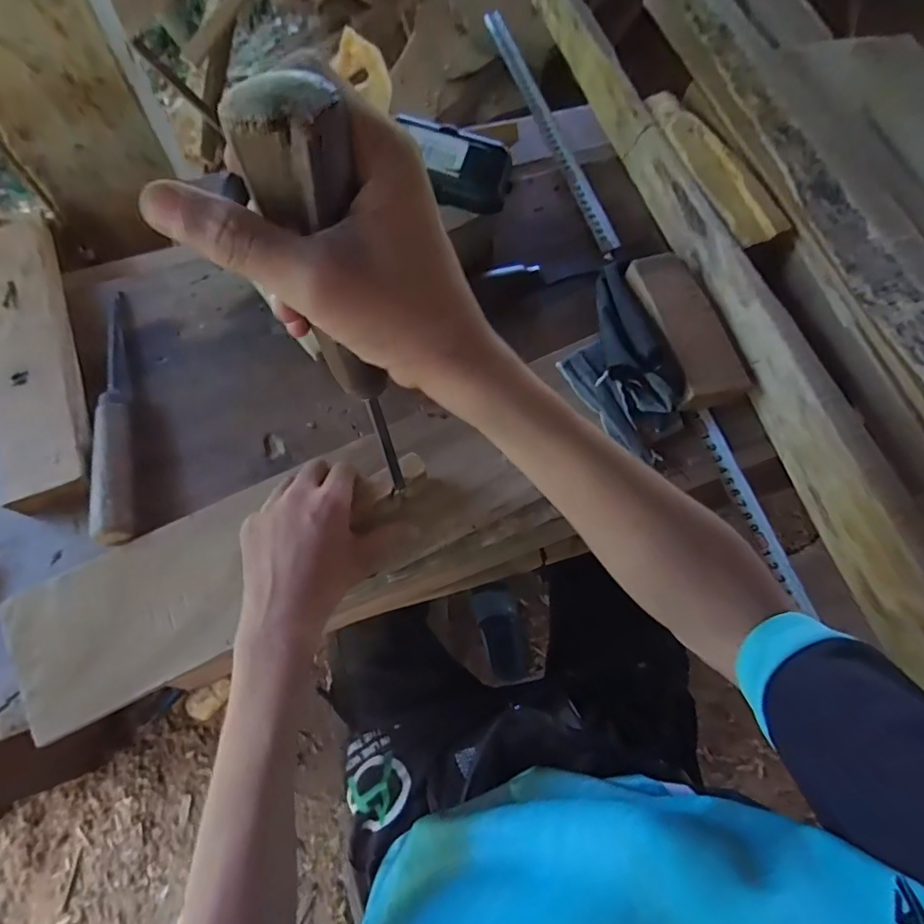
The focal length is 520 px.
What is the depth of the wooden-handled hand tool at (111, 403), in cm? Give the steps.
Opposite edges: (112, 297), (112, 545)
Physical size across the line of sight: about 19.5 cm
Size in pixels = 545 - 297 = 248 px
Distance = focal length * physical size / size in pixels = 520 * 19.5 / 248 = 40.9 cm
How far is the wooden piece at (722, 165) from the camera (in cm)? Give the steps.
Opposite edges: (660, 92), (770, 240)
Physical size across the line of sight: about 17.1 cm
Size in pixels = sqrt((770 - 660)^2 + (240 - 92)^2) = 184 px
Distance = focal length * physical size / size in pixels = 520 * 17.1 / 184 = 48.3 cm
